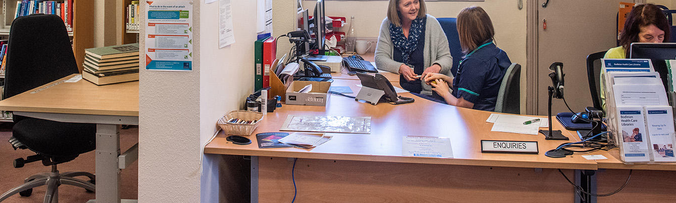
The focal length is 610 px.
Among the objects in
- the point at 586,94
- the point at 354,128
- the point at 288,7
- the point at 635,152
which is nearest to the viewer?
the point at 635,152

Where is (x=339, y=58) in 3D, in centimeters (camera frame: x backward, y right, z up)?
(-438, 1, 31)

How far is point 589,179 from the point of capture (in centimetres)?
206

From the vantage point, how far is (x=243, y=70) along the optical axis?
2.68 m

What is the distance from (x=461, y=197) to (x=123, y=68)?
1.83m

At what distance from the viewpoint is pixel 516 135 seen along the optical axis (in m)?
2.32

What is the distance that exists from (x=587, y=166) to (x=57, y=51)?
8.63 ft

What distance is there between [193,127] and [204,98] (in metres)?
0.10

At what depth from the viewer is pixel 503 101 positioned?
9.31 ft

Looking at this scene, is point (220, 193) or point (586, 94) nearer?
point (220, 193)

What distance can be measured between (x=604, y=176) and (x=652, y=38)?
1.37m

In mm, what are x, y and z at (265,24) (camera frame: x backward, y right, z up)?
(-3494, -423, 450)

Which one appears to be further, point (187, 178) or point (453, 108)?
point (453, 108)

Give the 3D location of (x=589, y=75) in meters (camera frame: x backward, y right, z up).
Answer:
(-3.03, 1.24, 0.13)

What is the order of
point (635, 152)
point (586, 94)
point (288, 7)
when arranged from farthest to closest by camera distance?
point (586, 94) → point (288, 7) → point (635, 152)

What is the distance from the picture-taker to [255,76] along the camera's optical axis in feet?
9.68

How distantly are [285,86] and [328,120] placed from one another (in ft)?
1.70

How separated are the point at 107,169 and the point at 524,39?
3.77m

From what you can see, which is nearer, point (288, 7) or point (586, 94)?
point (288, 7)

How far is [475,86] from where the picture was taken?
293 centimetres

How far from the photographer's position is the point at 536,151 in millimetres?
2045

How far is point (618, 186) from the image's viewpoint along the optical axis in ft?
6.81

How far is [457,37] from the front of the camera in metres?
4.72
